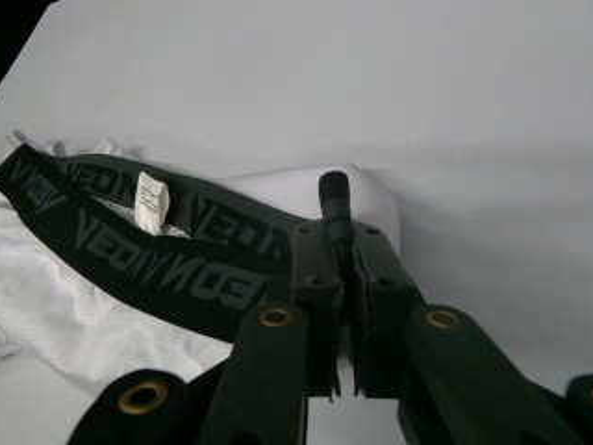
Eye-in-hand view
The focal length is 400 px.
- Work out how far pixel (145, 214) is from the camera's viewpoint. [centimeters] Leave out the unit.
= 20
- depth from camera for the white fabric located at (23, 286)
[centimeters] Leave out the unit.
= 22
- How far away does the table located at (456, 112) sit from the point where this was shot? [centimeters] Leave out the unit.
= 16
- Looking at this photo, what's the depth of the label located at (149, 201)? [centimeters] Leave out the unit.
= 20
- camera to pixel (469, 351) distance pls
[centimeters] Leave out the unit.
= 6
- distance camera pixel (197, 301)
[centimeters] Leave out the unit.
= 16
